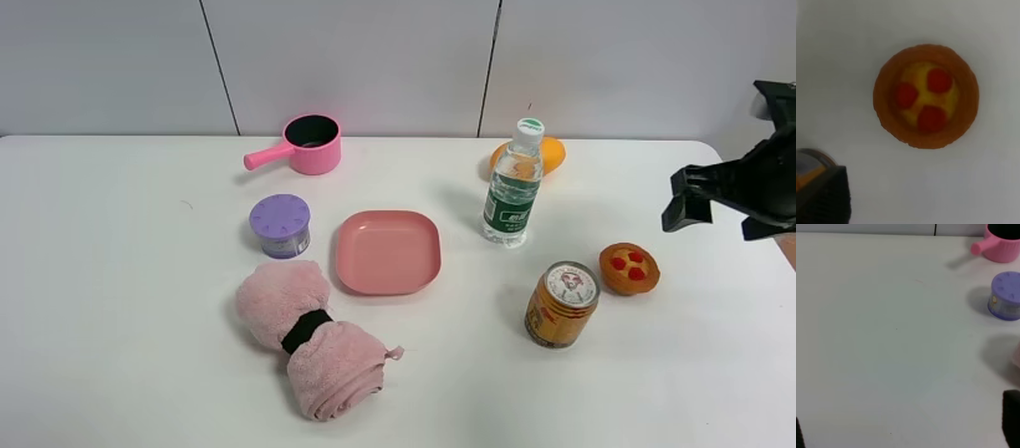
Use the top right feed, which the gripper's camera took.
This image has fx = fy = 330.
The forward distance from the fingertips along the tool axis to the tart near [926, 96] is 11.1 centimetres.
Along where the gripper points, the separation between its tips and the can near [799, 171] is 8.9 centimetres.
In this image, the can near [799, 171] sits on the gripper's left.
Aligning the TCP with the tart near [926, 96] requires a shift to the left.
